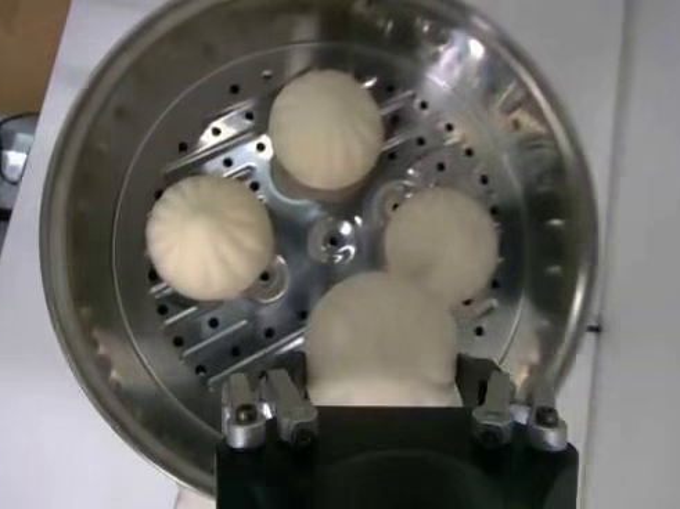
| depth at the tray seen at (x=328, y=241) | 0.312 m |
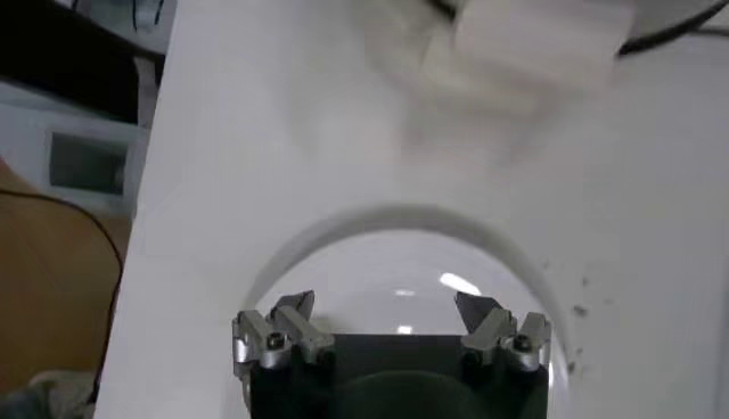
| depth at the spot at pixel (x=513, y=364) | 0.148 m |
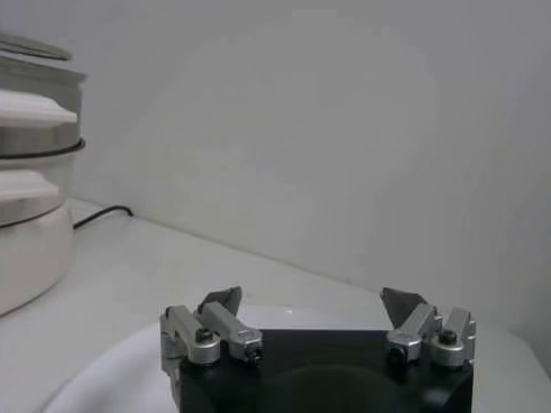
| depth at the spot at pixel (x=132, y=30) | 0.588 m |
